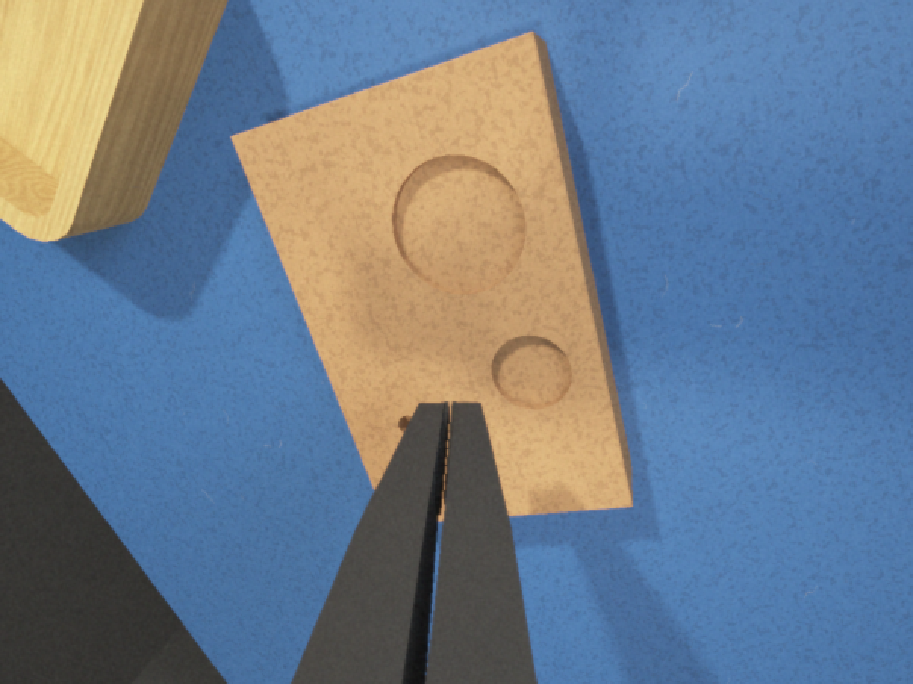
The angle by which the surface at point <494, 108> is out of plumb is 90°.
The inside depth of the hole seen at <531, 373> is 0.004 m.
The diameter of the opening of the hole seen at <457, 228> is 0.043 m.
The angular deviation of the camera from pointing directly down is 28°.
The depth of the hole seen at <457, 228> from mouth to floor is 0.004 m.
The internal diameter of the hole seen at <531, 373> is 0.027 m.
